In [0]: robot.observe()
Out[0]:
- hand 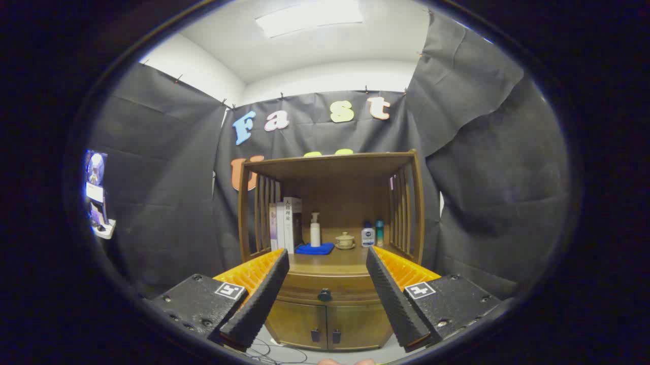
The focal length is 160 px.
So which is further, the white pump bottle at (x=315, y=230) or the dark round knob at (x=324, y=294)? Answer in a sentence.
Between the white pump bottle at (x=315, y=230) and the dark round knob at (x=324, y=294), the one lying at greater depth is the white pump bottle.
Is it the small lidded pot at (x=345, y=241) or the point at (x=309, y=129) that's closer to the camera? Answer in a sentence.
Between the small lidded pot at (x=345, y=241) and the point at (x=309, y=129), the one more in the foreground is the small lidded pot at (x=345, y=241).
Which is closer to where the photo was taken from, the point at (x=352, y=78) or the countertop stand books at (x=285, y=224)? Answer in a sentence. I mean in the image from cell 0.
Between the point at (x=352, y=78) and the countertop stand books at (x=285, y=224), the one closer to the camera is the countertop stand books at (x=285, y=224).
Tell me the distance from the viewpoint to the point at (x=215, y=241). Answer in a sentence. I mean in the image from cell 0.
The distance from the camera to the point at (x=215, y=241) is 94 centimetres.
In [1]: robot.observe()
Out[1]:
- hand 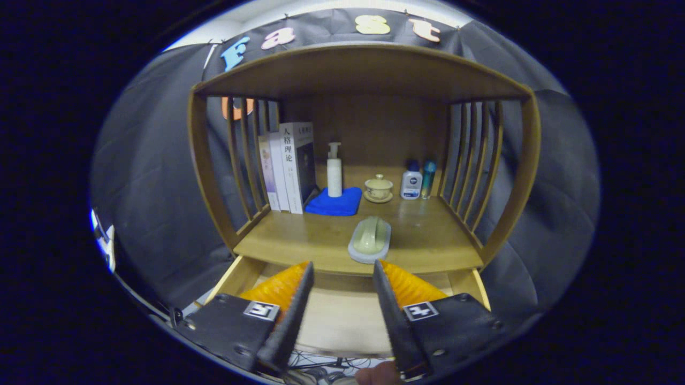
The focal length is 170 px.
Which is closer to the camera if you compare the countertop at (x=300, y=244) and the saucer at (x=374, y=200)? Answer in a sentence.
When the countertop at (x=300, y=244) and the saucer at (x=374, y=200) are compared by distance to the camera, the closer is the countertop.
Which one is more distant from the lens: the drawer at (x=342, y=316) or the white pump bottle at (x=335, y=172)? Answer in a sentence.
Comparing the drawer at (x=342, y=316) with the white pump bottle at (x=335, y=172), the object at greater depth is the white pump bottle.
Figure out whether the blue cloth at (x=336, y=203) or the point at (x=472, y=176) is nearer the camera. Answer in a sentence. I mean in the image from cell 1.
The nearer to the camera, of the point at (x=472, y=176) and the blue cloth at (x=336, y=203), is the point at (x=472, y=176).
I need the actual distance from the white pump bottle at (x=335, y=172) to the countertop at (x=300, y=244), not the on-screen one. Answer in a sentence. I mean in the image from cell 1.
The distance separating the white pump bottle at (x=335, y=172) and the countertop at (x=300, y=244) is roughly 26 centimetres.
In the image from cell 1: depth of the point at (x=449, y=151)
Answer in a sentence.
The range from the camera to the point at (x=449, y=151) is 45 centimetres.
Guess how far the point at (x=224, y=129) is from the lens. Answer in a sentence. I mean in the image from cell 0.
The camera sees the point at (x=224, y=129) at a depth of 120 centimetres.
